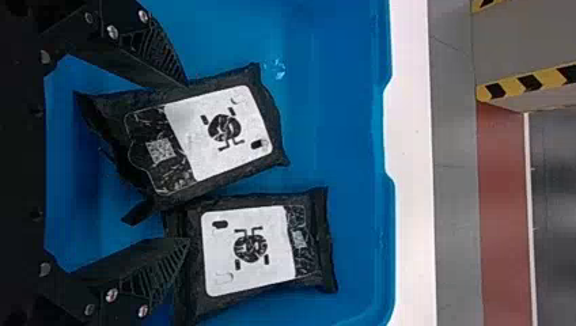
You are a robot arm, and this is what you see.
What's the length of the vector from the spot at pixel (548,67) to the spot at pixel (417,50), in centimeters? 189.9
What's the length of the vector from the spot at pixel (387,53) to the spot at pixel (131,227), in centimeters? 24.7
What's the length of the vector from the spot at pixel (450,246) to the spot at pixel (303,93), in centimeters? 185.9
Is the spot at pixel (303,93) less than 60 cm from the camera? Yes
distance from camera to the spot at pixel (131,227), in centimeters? 21.6
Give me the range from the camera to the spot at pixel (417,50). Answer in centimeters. 40.3
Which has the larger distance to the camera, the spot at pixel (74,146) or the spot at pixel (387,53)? spot at pixel (387,53)
